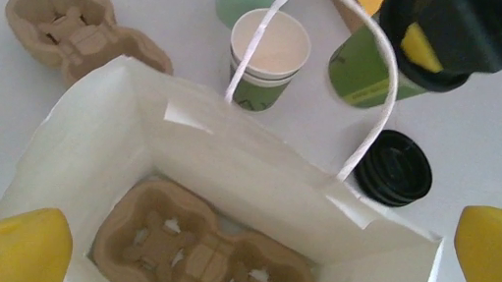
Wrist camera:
<question>Dragging the loose black lid at (393, 167) to the right in the image: toward the centre or away from the centre?</question>
<answer>away from the centre</answer>
<question>To bring the loose black lid at (393, 167) into the middle of the view after focusing on the brown moulded-pulp cup carrier at (201, 255), should I tell the operator to pan right or left?</question>
<answer>right</answer>
<question>To line up the gripper with the brown moulded-pulp cup carrier at (201, 255), which way, right or left, should the brown moulded-pulp cup carrier at (201, 255) be moved in the camera's view?</question>
<answer>right</answer>
<question>If you crop this photo from the bottom edge upward, is the loose black lid at (393, 167) the last of the two to be cut away, compared with the brown moulded-pulp cup carrier at (201, 255)?</question>
<answer>yes</answer>
